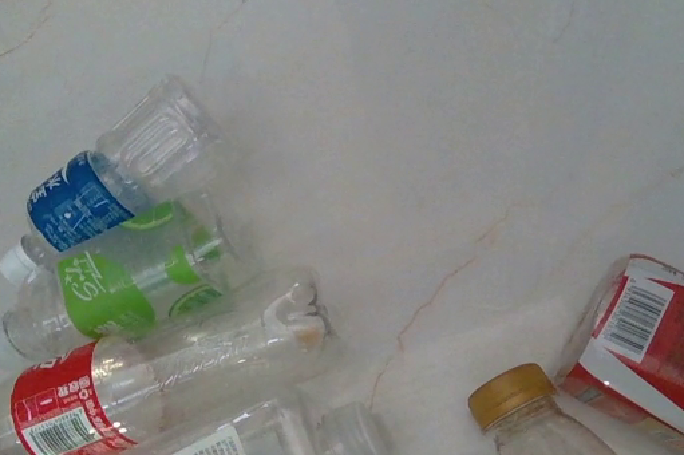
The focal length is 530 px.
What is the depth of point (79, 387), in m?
0.26
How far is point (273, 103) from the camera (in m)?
0.37
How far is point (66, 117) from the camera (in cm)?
39.8
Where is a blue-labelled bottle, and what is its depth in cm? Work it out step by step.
Position in the image: (157, 155)
Edges: (13, 281), (207, 114)
Apparent size = √((207 − 13)² + (281 − 114)²) = 256 px
True size ≈ 15.7 cm
Distance from the camera = focal length × true size ÷ apparent size = 530 × 15.7 ÷ 256 = 32.5 cm
